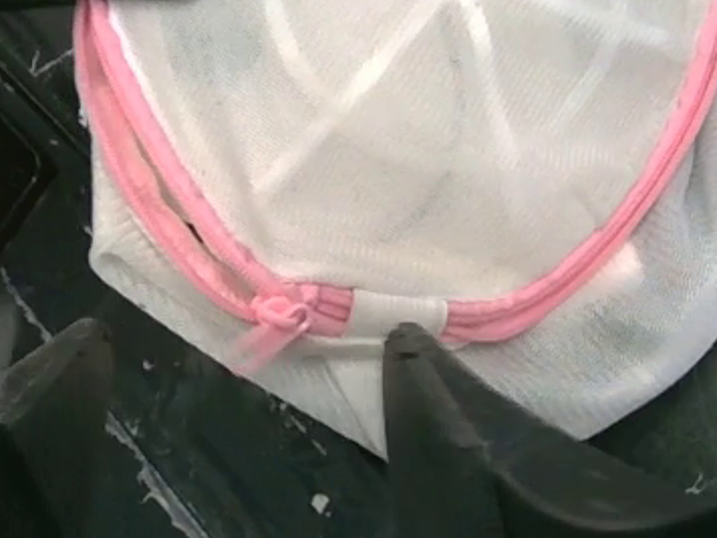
Operator: the depth at the bag at (440, 49)? Report lengths in cm.
Robot: roughly 19.5 cm
Operator: Next, the distance between pixel (534, 365) and pixel (575, 424). Report lengths in cm.
Robot: roughly 2.2 cm
Operator: How far is pixel (170, 192) from where the picture was taken? Report lengths in cm.
Robot: roughly 19.1 cm
Operator: What's the distance to pixel (162, 107) from the camera position? Report lengths in cm.
Robot: roughly 19.2 cm
Operator: Work out how far pixel (575, 424) is from the camera's viewpoint. Report lengths in cm.
Robot: roughly 22.3 cm
Operator: Range to pixel (51, 478)? Report lengths in cm.
Robot: roughly 10.3 cm
